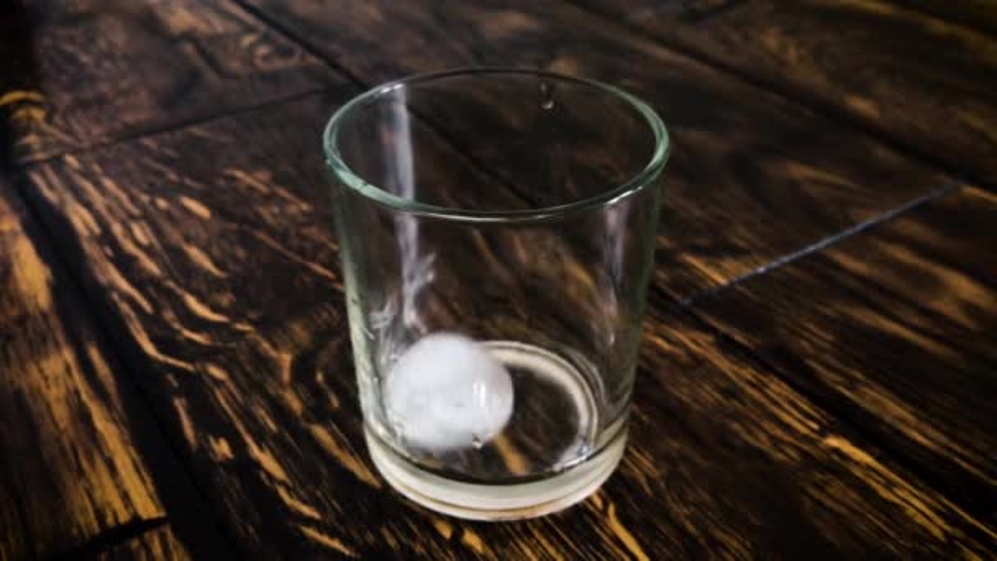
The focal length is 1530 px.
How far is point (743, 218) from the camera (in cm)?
49.3
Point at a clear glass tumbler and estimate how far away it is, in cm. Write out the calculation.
Location: (497, 279)
Edges: (494, 519), (497, 69)
Apparent size = √((497 - 494)² + (519 - 69)²) = 450 px
True size ≈ 11.6 cm
Distance from the camera = focal length × true size / apparent size = 1530 × 11.6 / 450 = 39.4 cm
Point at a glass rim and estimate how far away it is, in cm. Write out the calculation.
Location: (492, 215)
Edges: (325, 153), (669, 153)
Apparent size = 669 - 325 = 344 px
True size ≈ 7.9 cm
Distance from the camera = focal length × true size / apparent size = 1530 × 7.9 / 344 = 35.1 cm
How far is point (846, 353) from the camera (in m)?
0.429
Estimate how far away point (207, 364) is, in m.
0.427
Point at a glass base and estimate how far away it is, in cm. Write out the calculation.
Location: (500, 492)
Edges: (392, 486), (605, 479)
Apparent size = √((605 - 392)² + (486 - 479)²) = 213 px
True size ≈ 5.2 cm
Distance from the camera = focal length × true size / apparent size = 1530 × 5.2 / 213 = 37.4 cm
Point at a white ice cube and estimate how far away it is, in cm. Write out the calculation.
Location: (448, 394)
Edges: (384, 387), (512, 399)
Apparent size = √((512 - 384)² + (399 - 387)²) = 129 px
True size ≈ 3.4 cm
Distance from the camera = focal length × true size / apparent size = 1530 × 3.4 / 129 = 40.3 cm
